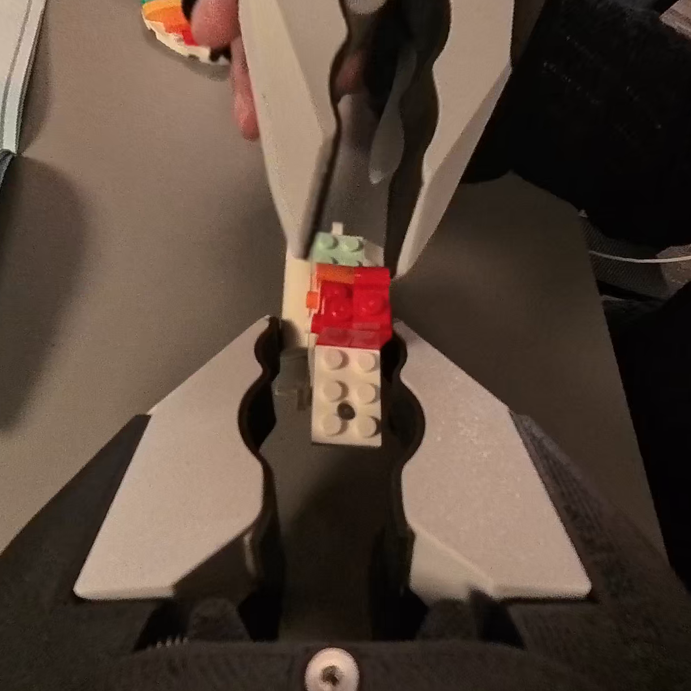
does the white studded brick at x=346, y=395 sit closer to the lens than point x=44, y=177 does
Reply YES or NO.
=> YES.
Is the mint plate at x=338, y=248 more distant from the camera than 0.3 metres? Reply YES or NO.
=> NO.
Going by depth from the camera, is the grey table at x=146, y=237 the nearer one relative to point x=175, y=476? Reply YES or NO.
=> NO.
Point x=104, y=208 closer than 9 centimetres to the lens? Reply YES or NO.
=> NO.
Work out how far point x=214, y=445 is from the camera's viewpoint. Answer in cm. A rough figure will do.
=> Depth: 8 centimetres.
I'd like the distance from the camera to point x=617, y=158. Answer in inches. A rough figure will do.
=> 11 inches.
